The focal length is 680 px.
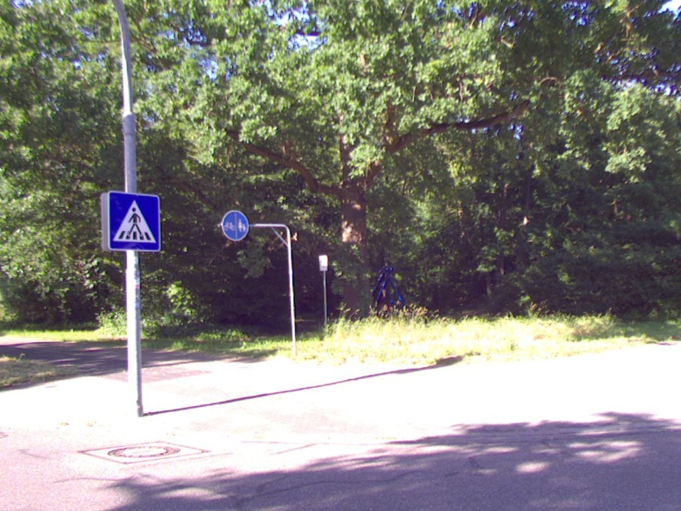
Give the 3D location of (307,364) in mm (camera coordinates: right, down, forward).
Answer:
(-694, 2210, 14116)

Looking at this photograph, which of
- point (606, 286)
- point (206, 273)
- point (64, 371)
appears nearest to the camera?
point (64, 371)

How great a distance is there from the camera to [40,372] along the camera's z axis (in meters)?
13.3

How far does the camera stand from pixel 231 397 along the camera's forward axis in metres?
10.5

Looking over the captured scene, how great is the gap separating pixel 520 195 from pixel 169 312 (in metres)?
25.2

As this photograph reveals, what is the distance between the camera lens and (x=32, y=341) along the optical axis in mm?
22729

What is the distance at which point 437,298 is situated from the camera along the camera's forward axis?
141 feet

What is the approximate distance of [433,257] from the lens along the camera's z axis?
42.8 metres

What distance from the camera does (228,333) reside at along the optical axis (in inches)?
873

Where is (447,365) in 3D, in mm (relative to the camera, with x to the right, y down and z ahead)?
(2112, 2125, 13480)

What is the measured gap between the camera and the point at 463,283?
4292 cm

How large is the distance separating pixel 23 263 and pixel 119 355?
36.6 feet

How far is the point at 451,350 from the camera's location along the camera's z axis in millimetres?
15305

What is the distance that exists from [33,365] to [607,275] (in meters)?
21.2

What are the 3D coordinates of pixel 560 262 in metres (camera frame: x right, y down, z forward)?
(9.07, 0.30, 28.24)

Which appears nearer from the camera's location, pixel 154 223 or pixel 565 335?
pixel 154 223

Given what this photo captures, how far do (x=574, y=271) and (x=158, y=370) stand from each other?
62.2 ft

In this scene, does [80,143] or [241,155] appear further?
[241,155]

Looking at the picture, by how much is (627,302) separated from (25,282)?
79.1ft

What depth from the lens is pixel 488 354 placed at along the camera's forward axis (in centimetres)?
1414

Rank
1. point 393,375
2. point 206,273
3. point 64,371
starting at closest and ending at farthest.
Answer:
point 393,375
point 64,371
point 206,273

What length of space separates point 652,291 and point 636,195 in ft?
33.3

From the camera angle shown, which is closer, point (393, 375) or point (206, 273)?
point (393, 375)
